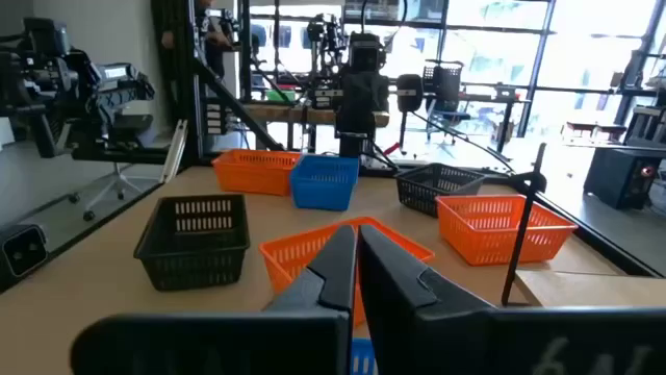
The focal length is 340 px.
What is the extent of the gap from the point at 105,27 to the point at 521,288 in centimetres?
355.8

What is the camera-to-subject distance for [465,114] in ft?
11.12

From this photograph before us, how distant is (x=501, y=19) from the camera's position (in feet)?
10.85

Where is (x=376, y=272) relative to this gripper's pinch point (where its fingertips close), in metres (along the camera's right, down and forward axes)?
(0.000, 0.001, -0.030)

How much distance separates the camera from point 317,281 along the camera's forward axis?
0.224ft

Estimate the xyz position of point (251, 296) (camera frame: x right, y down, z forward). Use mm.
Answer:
(-86, 116, 363)

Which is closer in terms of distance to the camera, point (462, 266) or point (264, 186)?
point (462, 266)

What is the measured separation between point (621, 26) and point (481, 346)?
14.544 feet

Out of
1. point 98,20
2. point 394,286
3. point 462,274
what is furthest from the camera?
point 98,20

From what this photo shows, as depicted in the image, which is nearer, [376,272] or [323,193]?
[376,272]

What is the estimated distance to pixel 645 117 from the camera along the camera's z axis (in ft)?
9.76

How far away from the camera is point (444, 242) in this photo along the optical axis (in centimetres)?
51.2

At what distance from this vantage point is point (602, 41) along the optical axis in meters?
3.21

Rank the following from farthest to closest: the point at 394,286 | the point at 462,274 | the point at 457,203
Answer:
1. the point at 457,203
2. the point at 462,274
3. the point at 394,286

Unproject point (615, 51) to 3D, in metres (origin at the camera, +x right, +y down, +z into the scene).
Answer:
(2.731, -1.316, 3.212)

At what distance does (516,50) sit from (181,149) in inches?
144.60

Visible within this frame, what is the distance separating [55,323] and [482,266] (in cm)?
48.3

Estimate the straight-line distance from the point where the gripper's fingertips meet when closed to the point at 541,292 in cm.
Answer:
29.5

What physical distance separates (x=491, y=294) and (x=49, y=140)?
0.78 m

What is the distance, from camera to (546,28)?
3.25m

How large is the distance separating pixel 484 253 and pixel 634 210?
120.90 inches

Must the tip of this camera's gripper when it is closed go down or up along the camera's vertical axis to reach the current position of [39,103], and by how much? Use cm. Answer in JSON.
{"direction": "up", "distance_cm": 16.3}

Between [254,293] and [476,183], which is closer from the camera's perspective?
[254,293]

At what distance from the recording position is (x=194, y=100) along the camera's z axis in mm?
693

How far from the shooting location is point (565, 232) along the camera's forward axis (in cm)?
45.6

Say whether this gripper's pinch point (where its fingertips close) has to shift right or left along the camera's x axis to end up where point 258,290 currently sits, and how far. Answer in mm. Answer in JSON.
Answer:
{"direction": "left", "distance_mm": 91}

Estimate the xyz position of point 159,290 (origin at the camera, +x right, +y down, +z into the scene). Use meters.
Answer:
(-0.187, 0.110, 0.365)
